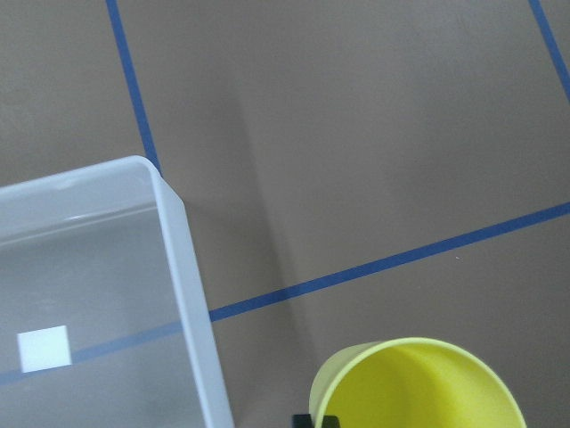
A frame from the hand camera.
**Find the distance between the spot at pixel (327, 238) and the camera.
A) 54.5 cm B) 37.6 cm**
B

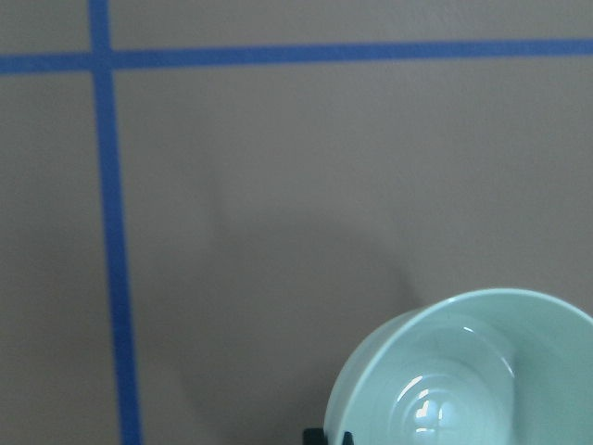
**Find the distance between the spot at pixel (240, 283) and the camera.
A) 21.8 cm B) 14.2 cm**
A

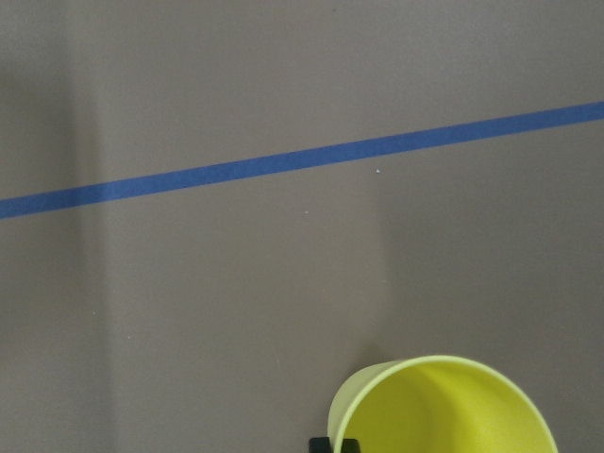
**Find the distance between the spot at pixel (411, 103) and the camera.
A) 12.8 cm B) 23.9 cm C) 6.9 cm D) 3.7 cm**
B

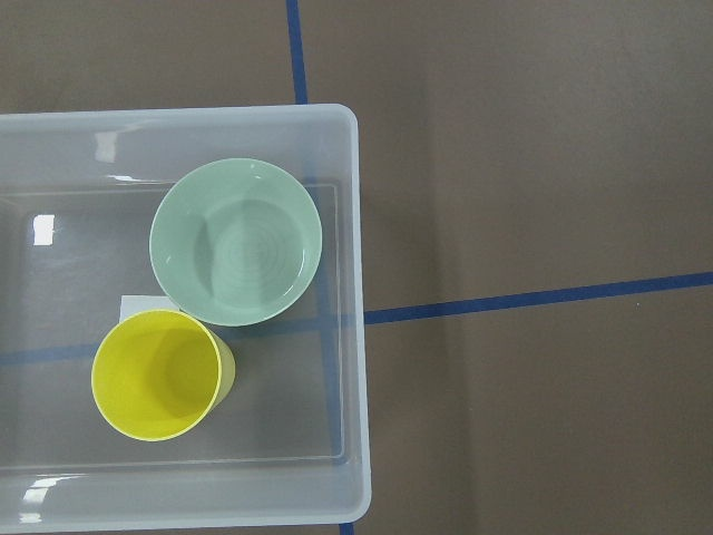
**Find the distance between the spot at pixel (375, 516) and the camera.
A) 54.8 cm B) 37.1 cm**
B

